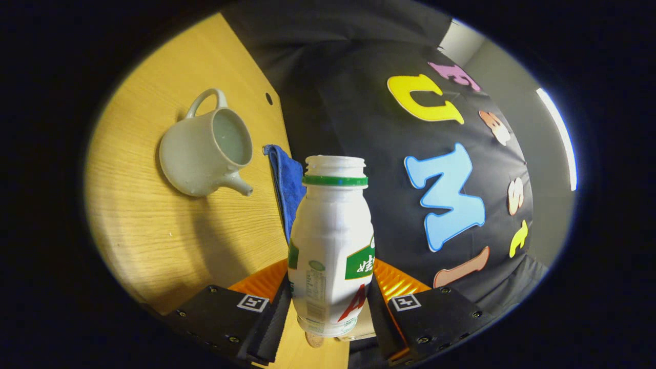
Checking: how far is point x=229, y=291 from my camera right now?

Maybe 6.3 centimetres.

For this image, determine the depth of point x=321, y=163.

8.4 centimetres, roughly.

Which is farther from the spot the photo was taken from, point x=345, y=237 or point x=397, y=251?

Point x=397, y=251 is deeper.

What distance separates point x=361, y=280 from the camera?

It's about 8.5 centimetres away.

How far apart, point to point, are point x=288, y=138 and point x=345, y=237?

They're about 51.2 centimetres apart.

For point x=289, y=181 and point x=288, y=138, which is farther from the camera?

That's point x=288, y=138.

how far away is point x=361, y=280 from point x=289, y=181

Estimated: 34.9 centimetres.

